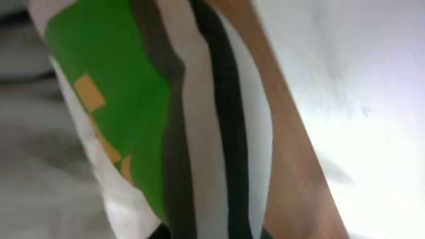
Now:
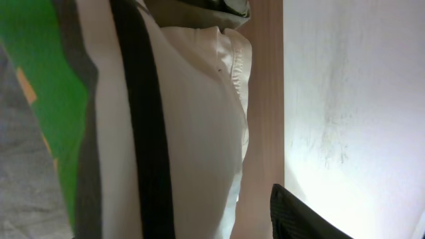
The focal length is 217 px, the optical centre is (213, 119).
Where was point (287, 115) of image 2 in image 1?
[290, 83]
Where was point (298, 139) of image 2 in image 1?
[310, 104]
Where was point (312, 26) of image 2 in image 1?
out of view
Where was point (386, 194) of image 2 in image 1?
out of view
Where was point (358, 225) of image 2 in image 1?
[411, 181]
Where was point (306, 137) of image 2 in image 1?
[317, 99]
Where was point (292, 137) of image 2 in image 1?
[304, 103]
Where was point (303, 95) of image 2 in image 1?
[297, 57]
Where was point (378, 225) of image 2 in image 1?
out of view
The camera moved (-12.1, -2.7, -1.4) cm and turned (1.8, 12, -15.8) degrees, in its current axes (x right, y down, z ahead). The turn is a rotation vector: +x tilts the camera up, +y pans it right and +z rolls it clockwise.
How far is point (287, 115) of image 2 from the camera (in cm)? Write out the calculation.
In image 1: (290, 83)
Lens distortion: small
Without the rotation = (290, 83) rotated by (-1.8, -12, 15.8) degrees = (248, 107)
Disparity in x = 248 - 287 = -39 px
Pixels from centre = 248 - 213 = 35 px
Depth = (focal length * move right - pixels from centre * move ahead) / disparity = (217 * (-12.1) - 35 * (-1.4)) / (-39) = (-2625.7 - (-49)) / (-39) = -2576.7 / (-39) = 66.1 cm
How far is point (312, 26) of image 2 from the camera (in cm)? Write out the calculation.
In image 1: out of view, so can't triangulate
Estimated depth ~ 50.5 cm
